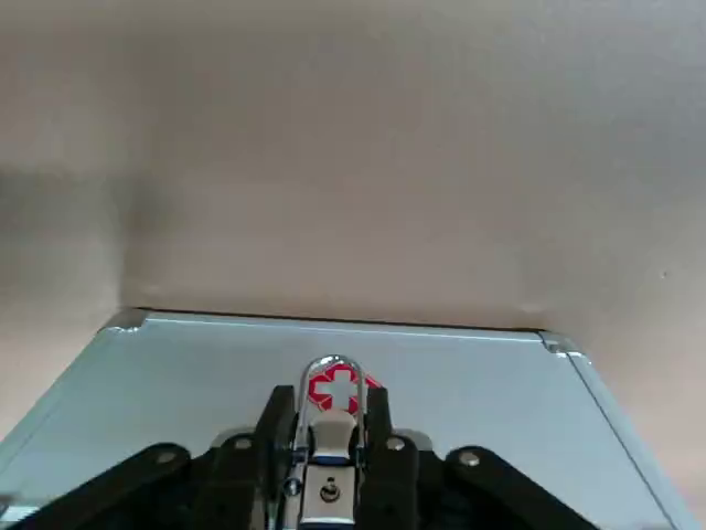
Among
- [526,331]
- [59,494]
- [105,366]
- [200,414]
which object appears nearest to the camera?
[59,494]

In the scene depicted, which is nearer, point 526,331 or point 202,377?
point 202,377

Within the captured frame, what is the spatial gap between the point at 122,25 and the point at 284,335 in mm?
146

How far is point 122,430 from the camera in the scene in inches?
6.27

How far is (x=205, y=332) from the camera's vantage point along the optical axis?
8.30 inches

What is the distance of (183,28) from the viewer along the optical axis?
16.4 centimetres

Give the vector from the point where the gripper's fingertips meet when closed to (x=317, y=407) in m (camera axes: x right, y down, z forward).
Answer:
(-0.007, 0.003, 0.011)

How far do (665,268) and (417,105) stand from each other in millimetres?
150

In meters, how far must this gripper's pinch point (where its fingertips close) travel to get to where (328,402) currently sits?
0.015

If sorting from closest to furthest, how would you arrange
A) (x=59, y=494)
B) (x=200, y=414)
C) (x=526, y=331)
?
1. (x=59, y=494)
2. (x=200, y=414)
3. (x=526, y=331)

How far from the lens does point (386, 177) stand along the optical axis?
192 mm

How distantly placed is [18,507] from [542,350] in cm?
21.6

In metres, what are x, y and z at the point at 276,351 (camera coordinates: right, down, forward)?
(-0.037, 0.038, 0.201)

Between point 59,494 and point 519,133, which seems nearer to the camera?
point 59,494

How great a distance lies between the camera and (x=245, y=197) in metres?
0.198

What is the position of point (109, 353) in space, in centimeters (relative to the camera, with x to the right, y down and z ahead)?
(-11.2, 3.8, 19.4)

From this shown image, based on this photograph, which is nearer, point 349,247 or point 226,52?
point 226,52

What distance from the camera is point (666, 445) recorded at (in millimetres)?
275

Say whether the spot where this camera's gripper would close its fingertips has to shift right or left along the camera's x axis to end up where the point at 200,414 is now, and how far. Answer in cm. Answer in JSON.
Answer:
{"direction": "left", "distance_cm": 5.3}

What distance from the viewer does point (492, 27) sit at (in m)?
0.162

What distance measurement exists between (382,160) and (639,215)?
0.405ft

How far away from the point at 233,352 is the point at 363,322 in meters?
0.070

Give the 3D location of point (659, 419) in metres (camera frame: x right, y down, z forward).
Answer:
(0.189, 0.092, 0.263)

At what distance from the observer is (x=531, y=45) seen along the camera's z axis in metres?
0.165

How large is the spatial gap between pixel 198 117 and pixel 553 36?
146 mm

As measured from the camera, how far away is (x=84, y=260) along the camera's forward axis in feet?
0.712

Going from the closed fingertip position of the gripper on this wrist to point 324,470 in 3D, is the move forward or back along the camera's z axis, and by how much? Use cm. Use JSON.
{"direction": "back", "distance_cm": 1.9}
